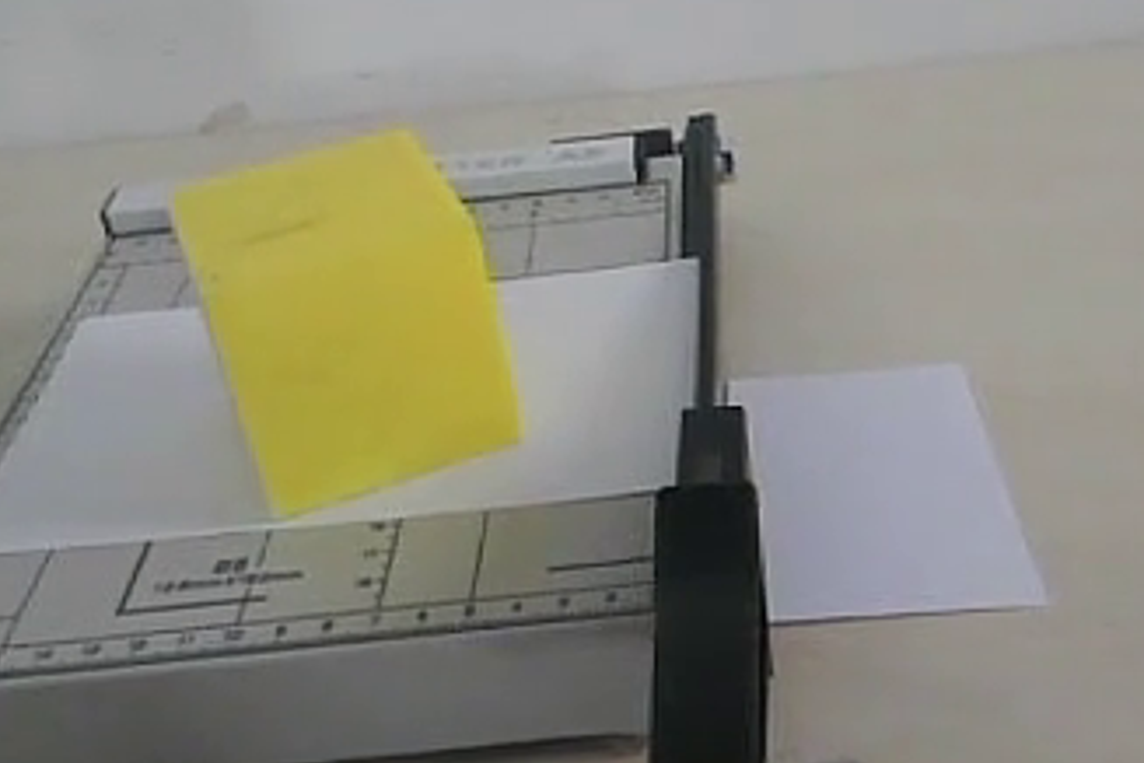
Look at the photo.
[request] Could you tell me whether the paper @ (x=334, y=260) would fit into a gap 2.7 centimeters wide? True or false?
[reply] False.
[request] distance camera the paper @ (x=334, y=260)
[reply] 14.8 inches.
